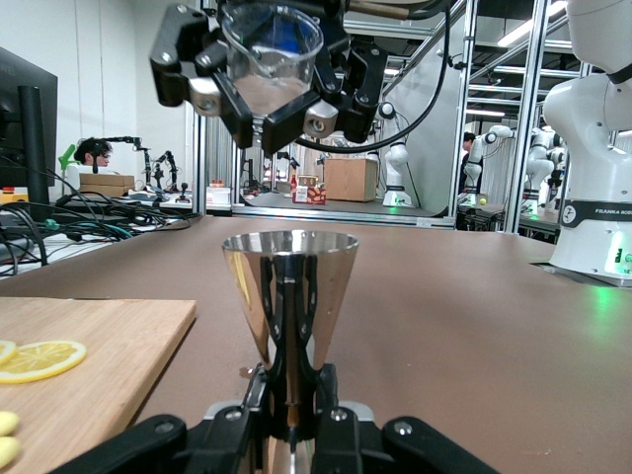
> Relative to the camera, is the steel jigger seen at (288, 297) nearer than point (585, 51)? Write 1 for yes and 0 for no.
1
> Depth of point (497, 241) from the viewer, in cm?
121
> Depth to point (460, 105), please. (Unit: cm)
200
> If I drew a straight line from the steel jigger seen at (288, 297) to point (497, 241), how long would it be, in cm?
123
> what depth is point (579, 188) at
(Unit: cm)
75
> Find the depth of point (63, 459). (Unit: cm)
18
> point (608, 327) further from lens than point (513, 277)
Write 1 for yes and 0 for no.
0
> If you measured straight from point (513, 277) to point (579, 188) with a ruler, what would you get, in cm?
23
